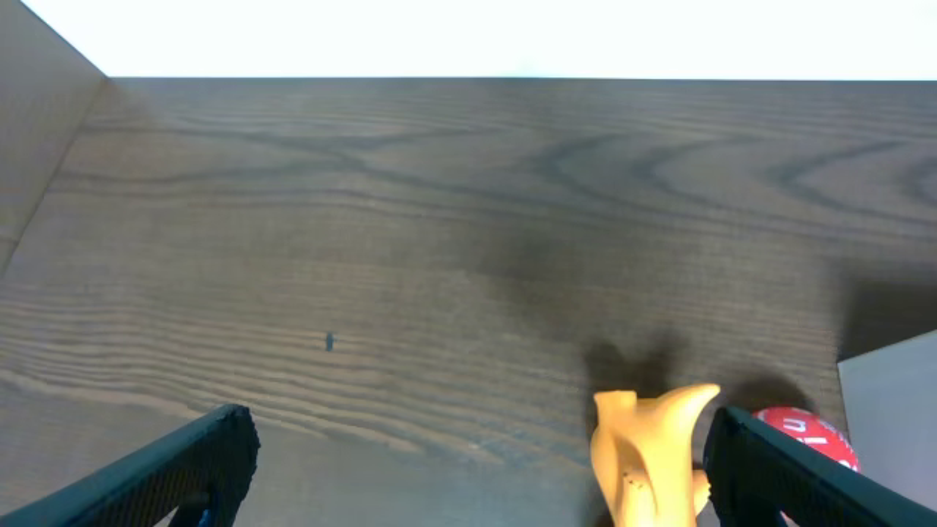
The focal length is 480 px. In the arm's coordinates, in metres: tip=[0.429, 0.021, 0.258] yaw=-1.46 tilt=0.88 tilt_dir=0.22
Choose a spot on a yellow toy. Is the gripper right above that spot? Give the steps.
Yellow toy: pixel (655, 491)
Spot straight below the gripper: (515, 463)
Error right in the picture ≈ 0.079 m
Error up in the picture ≈ -0.016 m
Picture right, in the arm's axes = (cos(yaw), sin(yaw)) = (cos(-1.46), sin(-1.46)) = (0.111, -0.994)
Picture up, in the arm's axes = (-sin(yaw), cos(yaw)) = (0.994, 0.111)
Move = error right × picture right + error up × picture up = 0.079 × (0.111, -0.994) + (-0.016) × (0.994, 0.111) = (-0.007, -0.080) m
Goal = tip + move = (0.429, 0.021) + (-0.007, -0.080) = (0.422, -0.059) m
Length of the move = √((-0.007)² + (-0.080)²) = 0.080 m
Lined up (within 0.02 m)? 0.080 ≥ 0.02, so no
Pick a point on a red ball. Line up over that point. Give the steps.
Red ball: pixel (795, 422)
Spot straight below the gripper: (515, 463)
Error right in the picture ≈ 0.164 m
Error up in the picture ≈ 0.021 m
Picture right, in the arm's axes = (cos(yaw), sin(yaw)) = (cos(-1.46), sin(-1.46)) = (0.111, -0.994)
Picture up, in the arm's axes = (-sin(yaw), cos(yaw)) = (0.994, 0.111)
Move = error right × picture right + error up × picture up = 0.164 × (0.111, -0.994) + 0.021 × (0.994, 0.111) = (0.039, -0.161) m
Goal = tip + move = (0.429, 0.021) + (0.039, -0.161) = (0.468, -0.140) m
Length of the move = √(0.039² + (-0.161)²) = 0.166 m
Lined up already (within 0.02 m)? 0.166 ≥ 0.02, so no
